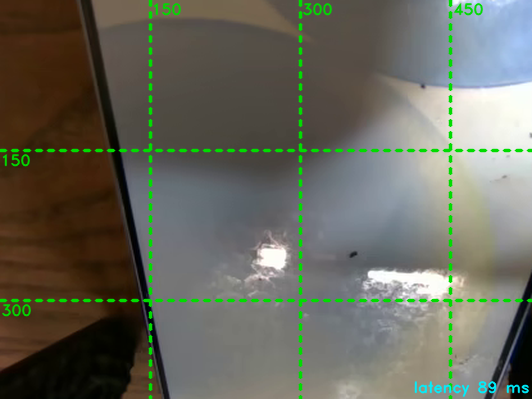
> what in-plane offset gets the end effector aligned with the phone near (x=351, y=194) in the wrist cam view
Right by 5 mm and up by 43 mm
